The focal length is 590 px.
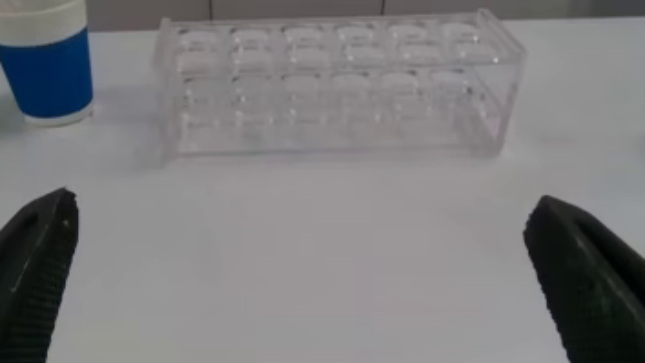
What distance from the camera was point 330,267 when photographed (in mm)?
334

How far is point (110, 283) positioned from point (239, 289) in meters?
0.072

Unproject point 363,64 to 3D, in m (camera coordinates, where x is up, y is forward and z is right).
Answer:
(0.073, 0.388, 0.024)

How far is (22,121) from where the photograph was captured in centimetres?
44.8

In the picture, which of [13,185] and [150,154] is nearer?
[13,185]

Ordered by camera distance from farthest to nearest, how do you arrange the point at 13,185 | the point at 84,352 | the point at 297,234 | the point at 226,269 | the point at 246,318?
1. the point at 13,185
2. the point at 297,234
3. the point at 226,269
4. the point at 246,318
5. the point at 84,352

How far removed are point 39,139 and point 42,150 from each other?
0.017 m

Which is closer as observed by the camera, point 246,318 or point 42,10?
point 246,318

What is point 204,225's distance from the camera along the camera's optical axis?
0.357m

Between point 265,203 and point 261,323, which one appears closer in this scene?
point 261,323

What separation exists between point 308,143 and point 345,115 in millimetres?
32

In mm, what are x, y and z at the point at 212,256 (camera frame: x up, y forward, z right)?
(-43, 335, -64)

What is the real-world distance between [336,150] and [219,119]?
3.39 inches

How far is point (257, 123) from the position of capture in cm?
41.1

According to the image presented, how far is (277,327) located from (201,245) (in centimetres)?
7.7

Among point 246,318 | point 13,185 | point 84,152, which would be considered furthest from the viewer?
point 84,152

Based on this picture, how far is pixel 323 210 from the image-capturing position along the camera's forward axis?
375 millimetres

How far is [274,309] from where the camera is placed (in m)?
0.305

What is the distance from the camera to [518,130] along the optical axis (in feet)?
1.530

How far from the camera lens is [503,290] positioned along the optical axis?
0.326 m

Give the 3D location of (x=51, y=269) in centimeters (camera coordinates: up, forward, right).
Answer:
(-1.5, 9.8, -4.8)

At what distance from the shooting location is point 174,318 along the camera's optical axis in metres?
0.295

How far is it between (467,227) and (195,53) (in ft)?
0.678
